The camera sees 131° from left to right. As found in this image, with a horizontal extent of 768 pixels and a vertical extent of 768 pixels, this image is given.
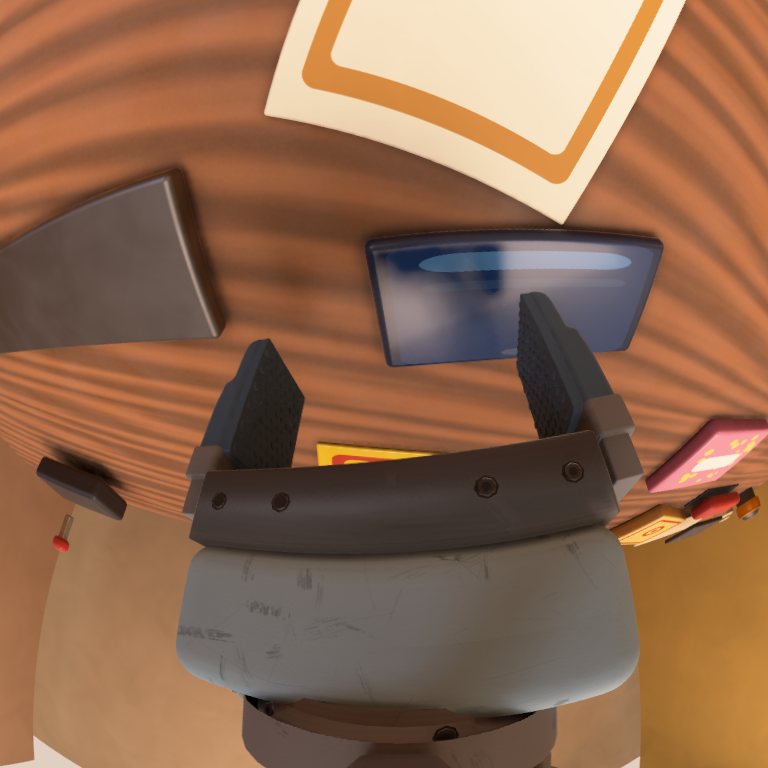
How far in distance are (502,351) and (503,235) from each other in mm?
64

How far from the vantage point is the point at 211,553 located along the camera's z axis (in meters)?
0.062

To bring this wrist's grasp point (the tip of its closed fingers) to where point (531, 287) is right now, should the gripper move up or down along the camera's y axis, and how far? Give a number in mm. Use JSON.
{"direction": "up", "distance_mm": 31}

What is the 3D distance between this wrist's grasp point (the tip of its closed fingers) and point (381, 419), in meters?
0.104

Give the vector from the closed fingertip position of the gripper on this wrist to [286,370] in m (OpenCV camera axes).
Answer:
(-0.046, 0.007, 0.005)

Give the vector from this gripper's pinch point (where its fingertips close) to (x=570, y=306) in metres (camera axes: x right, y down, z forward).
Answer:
(0.086, -0.025, 0.013)

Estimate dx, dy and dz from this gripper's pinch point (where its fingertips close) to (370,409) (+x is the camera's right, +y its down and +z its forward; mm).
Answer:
(-15, 30, 89)

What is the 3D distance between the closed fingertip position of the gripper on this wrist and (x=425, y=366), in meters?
0.062

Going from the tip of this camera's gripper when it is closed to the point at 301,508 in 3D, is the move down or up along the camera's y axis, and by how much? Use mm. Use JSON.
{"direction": "down", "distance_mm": 39}

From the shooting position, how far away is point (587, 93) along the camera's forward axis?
0.246ft

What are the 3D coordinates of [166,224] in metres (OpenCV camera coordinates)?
(-0.092, -0.068, 0.110)

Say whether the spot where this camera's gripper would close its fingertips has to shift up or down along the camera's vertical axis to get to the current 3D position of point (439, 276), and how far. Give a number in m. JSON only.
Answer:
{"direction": "up", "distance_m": 0.033}

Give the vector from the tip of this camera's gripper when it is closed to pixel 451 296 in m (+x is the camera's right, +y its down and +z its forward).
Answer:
(0.024, -0.026, 0.014)

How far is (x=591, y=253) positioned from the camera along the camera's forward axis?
122 millimetres

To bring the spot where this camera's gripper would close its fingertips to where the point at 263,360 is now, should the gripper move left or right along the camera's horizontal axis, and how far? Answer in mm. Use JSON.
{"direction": "left", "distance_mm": 51}

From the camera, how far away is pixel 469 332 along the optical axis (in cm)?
15.9

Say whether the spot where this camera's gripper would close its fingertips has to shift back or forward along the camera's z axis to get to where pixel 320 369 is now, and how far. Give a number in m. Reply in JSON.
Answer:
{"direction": "forward", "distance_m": 0.063}

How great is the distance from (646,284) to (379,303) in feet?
0.452

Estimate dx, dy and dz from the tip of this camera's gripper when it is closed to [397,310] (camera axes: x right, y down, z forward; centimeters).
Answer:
(0.0, -2.1, 2.0)

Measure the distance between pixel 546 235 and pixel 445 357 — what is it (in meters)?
0.080
